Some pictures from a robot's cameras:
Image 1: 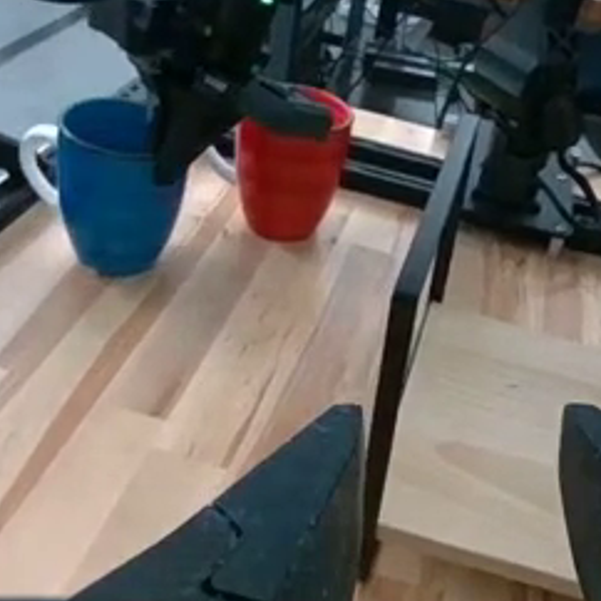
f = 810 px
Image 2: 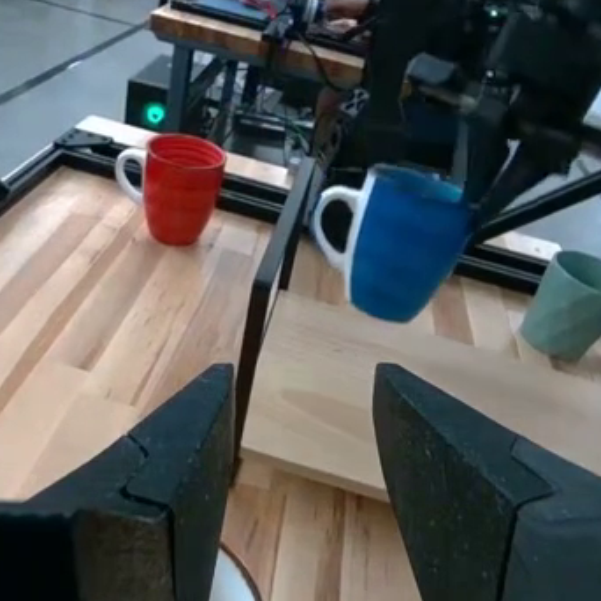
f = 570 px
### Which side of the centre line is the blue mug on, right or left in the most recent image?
right

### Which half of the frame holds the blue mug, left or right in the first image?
left

